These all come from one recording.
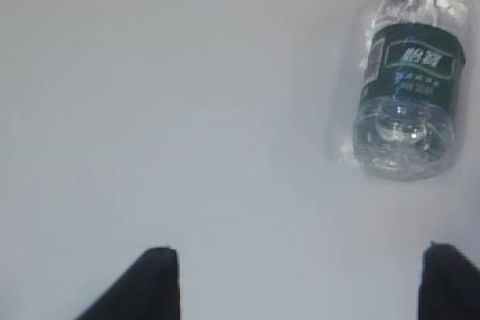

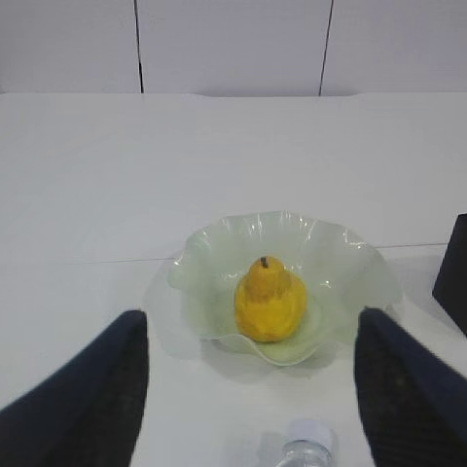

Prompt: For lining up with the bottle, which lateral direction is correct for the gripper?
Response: Right.

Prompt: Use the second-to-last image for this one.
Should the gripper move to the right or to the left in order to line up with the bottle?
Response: Right.

